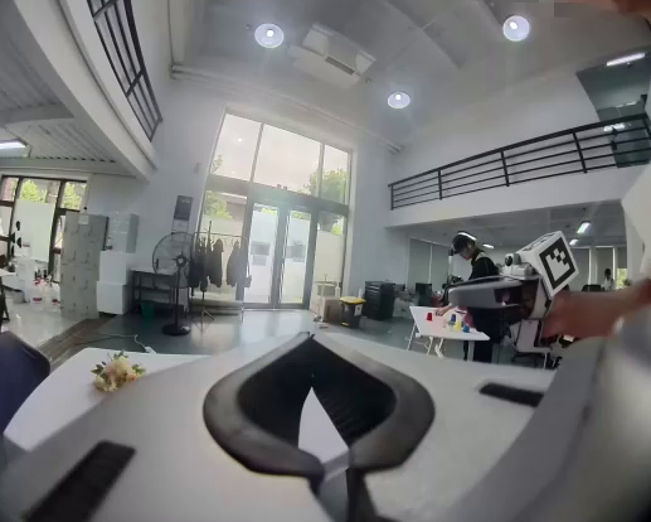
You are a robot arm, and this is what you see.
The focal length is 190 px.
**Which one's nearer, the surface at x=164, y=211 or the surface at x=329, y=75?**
the surface at x=164, y=211

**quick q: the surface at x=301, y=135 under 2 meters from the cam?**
no

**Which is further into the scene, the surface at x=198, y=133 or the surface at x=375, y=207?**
the surface at x=375, y=207

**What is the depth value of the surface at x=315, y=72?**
roughly 3.39 meters

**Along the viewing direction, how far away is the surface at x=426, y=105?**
roughly 4.12 meters

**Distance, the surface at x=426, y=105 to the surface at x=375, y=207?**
roughly 3.44 meters

